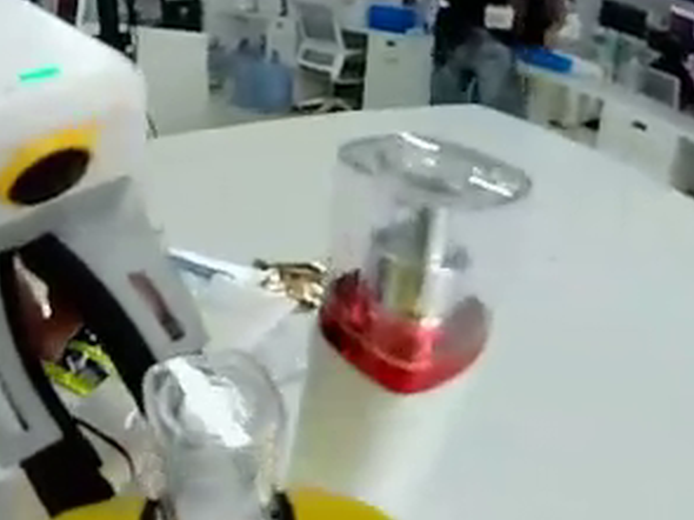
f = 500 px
Q: Say the depth of pixel column 278, row 1. Tell me briefly.
A: It's about 3.654 meters away.
Q: Say the depth of pixel column 125, row 438. Tell me briefly.
A: It's about 0.207 meters away.
Q: Say the depth of pixel column 415, row 274. Tell me briefly.
A: It's about 0.109 meters away.
